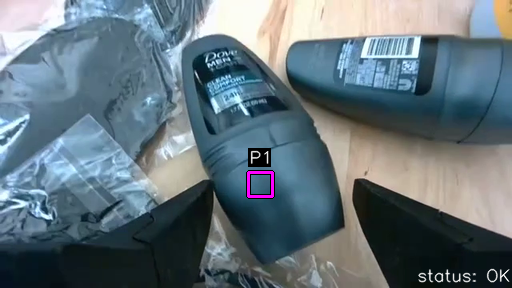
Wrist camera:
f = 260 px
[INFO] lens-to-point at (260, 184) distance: 8.8 centimeters.
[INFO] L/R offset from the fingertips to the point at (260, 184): Left: 0.9 centimeters.
